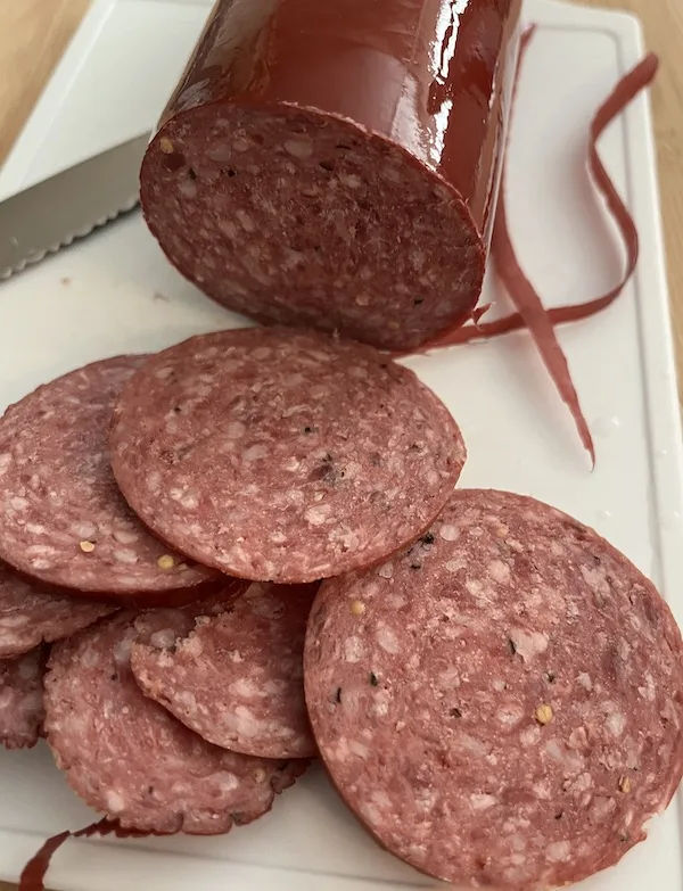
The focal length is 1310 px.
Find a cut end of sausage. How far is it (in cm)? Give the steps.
Pixel: (312, 222)
Opposite edges: (145, 161), (479, 290)
Size in pixels = √((479 − 145)² + (290 − 161)²) = 358 px
Actual size ≈ 6.2 cm
Distance = focal length × actual size ÷ size in pixels = 1310 × 6.2 ÷ 358 = 22.7 cm
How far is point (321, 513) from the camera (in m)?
0.211
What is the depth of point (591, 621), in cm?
21.1
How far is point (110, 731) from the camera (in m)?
0.202
